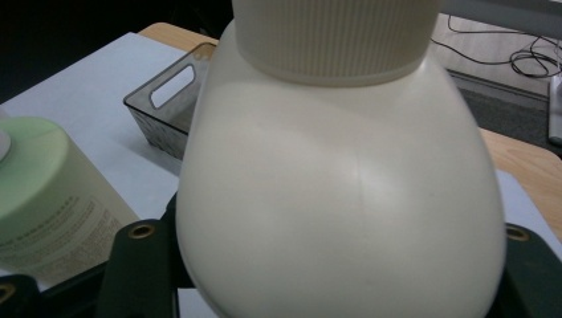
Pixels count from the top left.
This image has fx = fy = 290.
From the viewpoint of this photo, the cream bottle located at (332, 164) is 2.4 inches away.
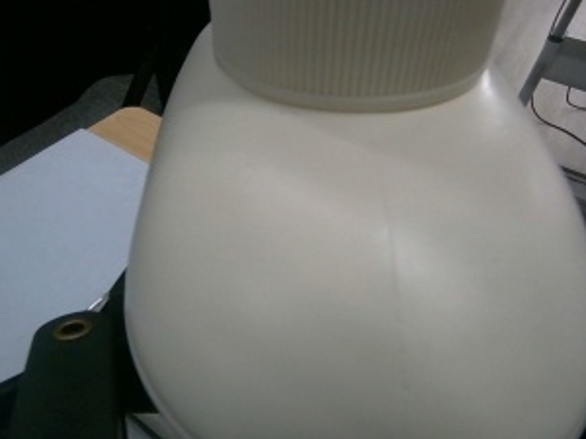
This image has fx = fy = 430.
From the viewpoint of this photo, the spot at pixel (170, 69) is 57.2 inches away.
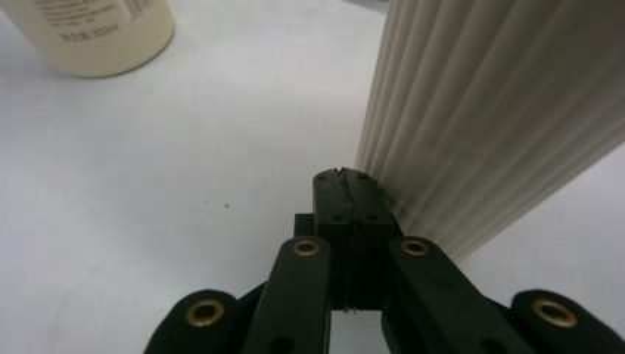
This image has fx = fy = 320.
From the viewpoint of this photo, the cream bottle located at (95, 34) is 6.4 inches away.
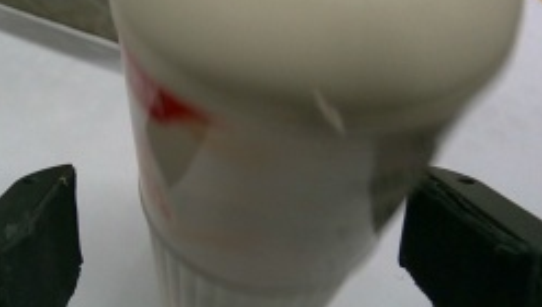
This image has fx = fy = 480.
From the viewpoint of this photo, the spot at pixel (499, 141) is 11.0 inches away.
